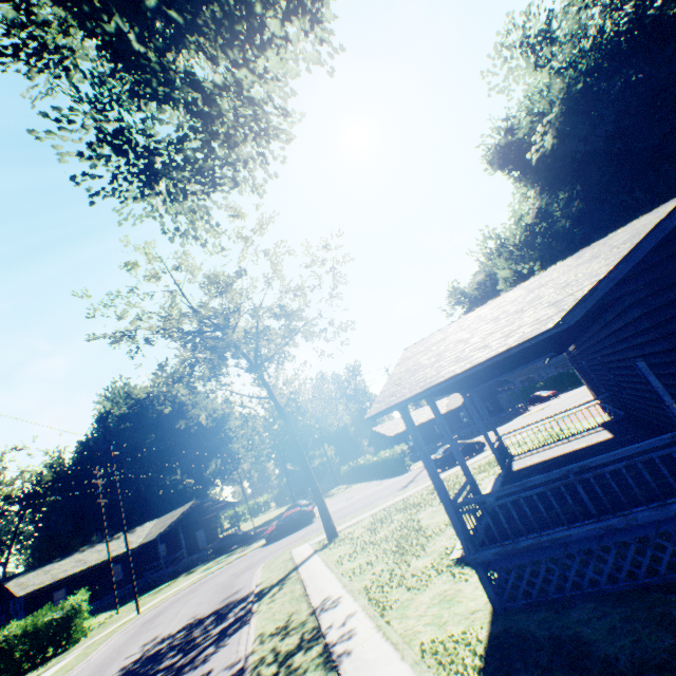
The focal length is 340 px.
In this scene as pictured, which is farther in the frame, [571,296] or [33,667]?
[33,667]

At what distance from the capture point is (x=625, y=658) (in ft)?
15.1

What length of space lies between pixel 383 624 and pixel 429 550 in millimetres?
4278

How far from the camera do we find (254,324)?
23.1 m

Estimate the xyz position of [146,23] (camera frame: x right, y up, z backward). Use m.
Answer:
(-5.87, 9.62, -10.34)

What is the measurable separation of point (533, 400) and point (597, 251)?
166 feet

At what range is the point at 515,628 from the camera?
607 cm

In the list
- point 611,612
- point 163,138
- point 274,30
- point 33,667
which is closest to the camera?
point 611,612

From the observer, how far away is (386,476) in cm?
4350

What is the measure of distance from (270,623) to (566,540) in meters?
9.79

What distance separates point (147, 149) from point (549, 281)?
17158 mm

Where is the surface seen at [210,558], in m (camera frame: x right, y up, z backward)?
(-14.62, -25.29, -38.81)

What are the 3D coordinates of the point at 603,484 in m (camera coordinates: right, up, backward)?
(6.25, -3.44, -7.95)

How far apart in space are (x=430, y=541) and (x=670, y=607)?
835 centimetres

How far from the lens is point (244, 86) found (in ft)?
39.8

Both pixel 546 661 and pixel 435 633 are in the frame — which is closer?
pixel 546 661

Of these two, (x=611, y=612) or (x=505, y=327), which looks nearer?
(x=611, y=612)

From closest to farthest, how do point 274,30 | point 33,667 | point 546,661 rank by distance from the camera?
point 546,661, point 274,30, point 33,667

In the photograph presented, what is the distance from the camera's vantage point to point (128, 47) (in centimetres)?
1091

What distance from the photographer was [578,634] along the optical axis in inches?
211

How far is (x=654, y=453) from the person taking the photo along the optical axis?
582 cm

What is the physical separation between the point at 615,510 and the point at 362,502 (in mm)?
26263

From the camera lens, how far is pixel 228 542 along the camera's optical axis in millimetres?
37656
